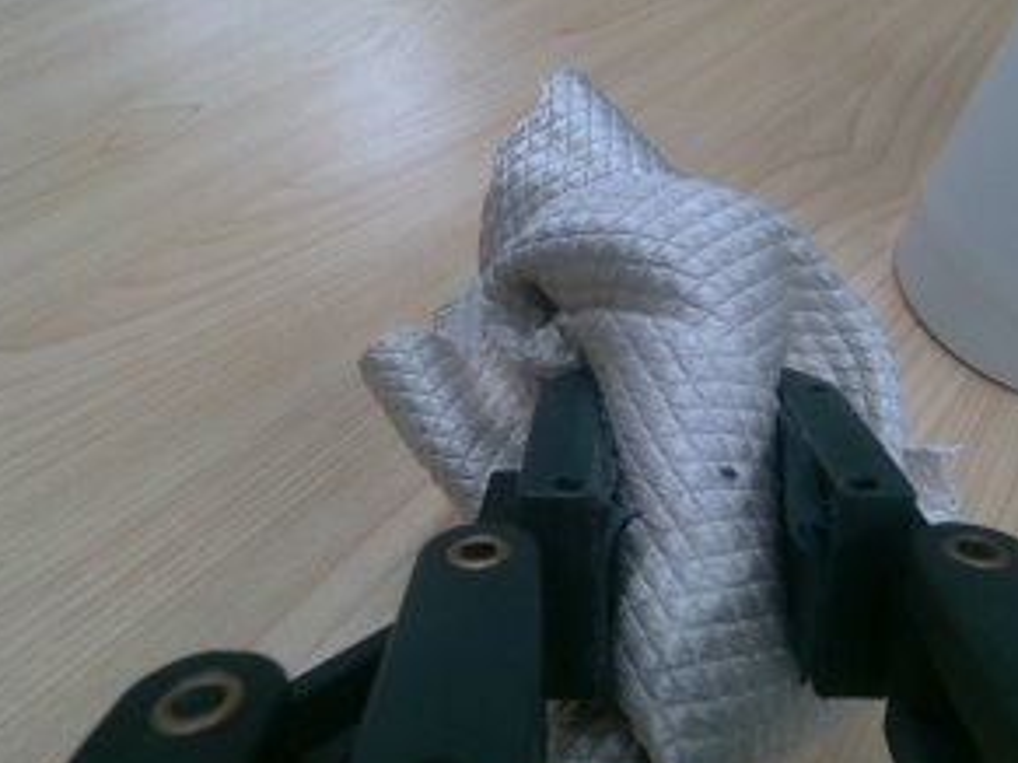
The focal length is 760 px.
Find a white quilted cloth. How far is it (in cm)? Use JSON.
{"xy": [652, 274], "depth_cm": 9.3}
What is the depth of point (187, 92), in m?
0.24
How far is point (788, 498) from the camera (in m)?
0.08
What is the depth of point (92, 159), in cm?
22.4
